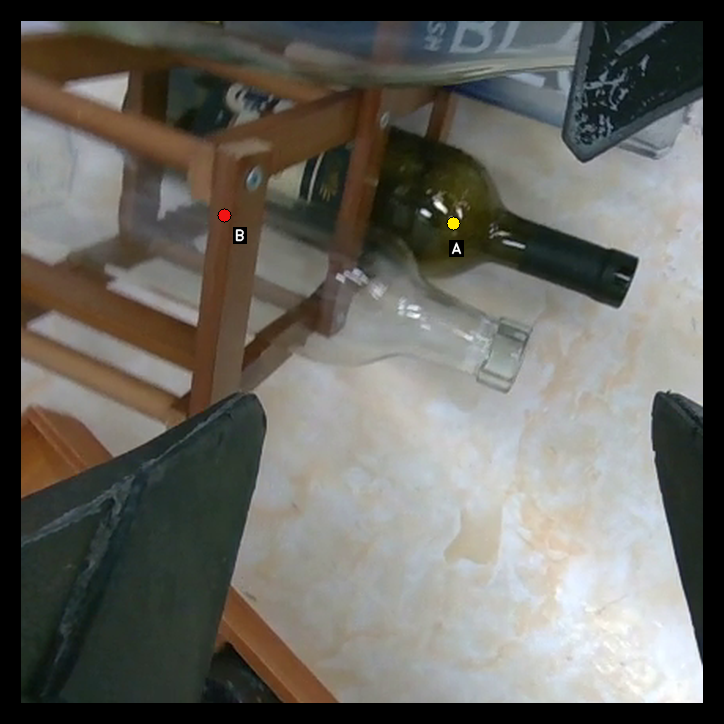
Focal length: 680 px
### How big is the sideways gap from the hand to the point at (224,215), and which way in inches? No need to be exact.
3 in left, roughly.

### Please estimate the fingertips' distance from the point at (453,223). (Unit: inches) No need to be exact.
9 in.

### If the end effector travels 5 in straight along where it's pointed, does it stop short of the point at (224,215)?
nope

